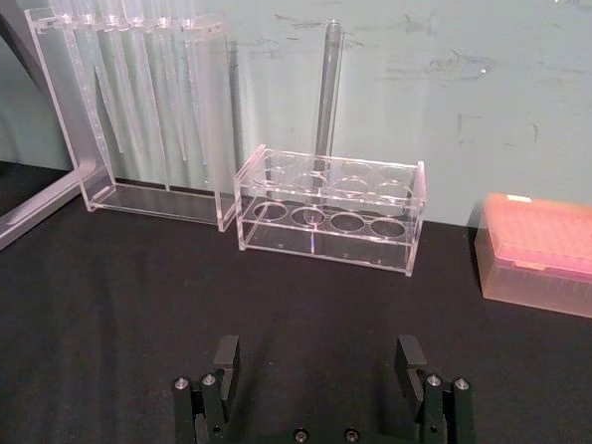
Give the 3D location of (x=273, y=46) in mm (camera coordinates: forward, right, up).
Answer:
(349, -20, 157)

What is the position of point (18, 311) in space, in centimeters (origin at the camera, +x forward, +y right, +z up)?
(29.2, -20.8, -6.7)

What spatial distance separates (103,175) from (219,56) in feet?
0.63

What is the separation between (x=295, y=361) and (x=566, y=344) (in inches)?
7.58

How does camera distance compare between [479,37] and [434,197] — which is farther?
[434,197]

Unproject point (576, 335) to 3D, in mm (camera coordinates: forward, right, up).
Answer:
(279, 204, -83)

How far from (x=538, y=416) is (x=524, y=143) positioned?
0.22m

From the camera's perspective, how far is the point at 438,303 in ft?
1.00

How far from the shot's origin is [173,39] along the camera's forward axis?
0.35 m

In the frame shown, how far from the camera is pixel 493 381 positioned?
0.25 metres

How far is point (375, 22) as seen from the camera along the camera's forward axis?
0.32 m

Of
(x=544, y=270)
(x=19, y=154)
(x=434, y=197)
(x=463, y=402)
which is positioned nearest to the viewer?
(x=463, y=402)

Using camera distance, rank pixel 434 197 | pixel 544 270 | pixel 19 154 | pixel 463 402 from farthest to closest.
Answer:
pixel 19 154 → pixel 434 197 → pixel 544 270 → pixel 463 402

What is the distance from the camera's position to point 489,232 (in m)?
0.32

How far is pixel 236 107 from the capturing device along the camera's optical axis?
388 millimetres

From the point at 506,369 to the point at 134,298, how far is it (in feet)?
0.89

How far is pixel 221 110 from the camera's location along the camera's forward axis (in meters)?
0.36

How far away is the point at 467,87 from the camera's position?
0.33 meters

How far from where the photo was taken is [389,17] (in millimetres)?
314

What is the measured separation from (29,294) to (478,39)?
0.41 m

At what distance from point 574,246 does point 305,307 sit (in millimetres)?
205

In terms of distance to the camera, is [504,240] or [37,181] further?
[37,181]
